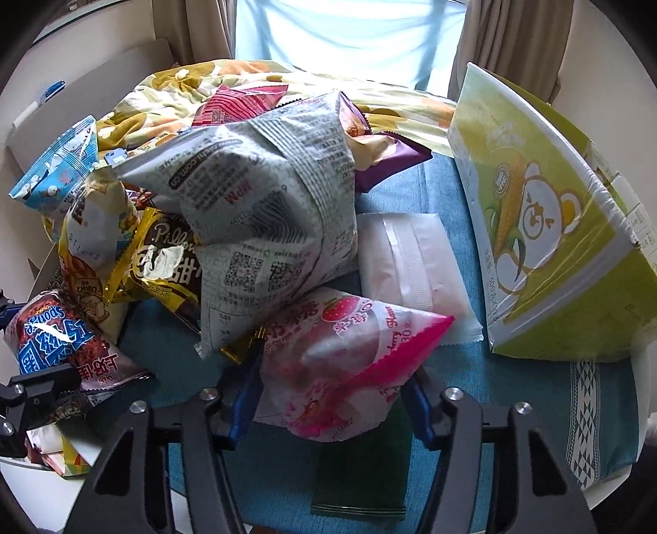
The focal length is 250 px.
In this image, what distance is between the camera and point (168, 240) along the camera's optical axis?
0.11 metres

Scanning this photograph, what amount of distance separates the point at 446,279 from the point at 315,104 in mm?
114

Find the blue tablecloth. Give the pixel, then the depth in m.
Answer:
[513, 394], 0.124 m

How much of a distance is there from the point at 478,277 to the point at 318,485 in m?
0.18

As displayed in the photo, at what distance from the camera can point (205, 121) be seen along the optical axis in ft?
0.66

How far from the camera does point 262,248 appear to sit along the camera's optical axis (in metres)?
0.08

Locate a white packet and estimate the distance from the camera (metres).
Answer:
(410, 262), 0.136 metres

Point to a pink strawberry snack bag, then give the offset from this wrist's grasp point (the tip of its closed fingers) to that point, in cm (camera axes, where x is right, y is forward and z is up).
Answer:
[341, 362], offset (0.3, -4.6, 0.9)

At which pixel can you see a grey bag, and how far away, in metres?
(267, 205), 0.073 metres

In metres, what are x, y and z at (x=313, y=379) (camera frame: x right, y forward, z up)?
(-0.006, 0.087, -0.036)

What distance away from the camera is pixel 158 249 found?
10.8 cm

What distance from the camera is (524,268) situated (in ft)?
0.35

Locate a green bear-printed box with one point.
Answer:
(546, 229)

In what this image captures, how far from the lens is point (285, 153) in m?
0.07

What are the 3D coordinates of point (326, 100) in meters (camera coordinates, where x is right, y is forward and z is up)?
(-0.001, 0.093, 0.082)

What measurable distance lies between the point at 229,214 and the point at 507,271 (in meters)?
0.15

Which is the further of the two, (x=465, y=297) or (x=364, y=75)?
(x=364, y=75)

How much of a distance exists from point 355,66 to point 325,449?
1465 mm

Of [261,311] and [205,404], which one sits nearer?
[205,404]

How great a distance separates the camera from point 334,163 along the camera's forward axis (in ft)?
0.28

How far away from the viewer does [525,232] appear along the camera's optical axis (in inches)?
4.24

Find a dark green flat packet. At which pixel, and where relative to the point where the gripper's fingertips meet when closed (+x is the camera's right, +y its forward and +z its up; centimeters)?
(361, 481), offset (1.6, -2.8, -7.0)
